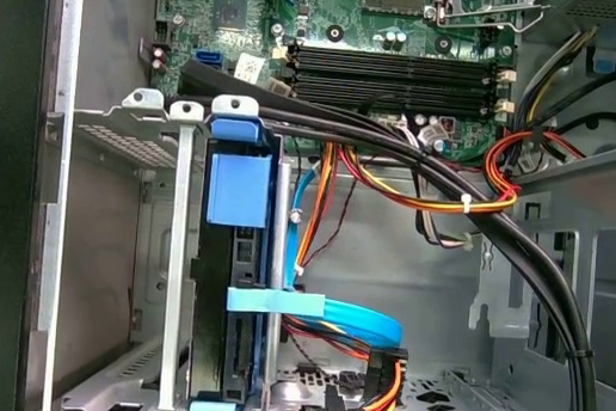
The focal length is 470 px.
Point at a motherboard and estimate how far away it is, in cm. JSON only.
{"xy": [352, 30], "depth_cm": 31.8}
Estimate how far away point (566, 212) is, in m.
0.251
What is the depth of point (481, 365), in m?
0.337
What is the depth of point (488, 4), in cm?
31.8
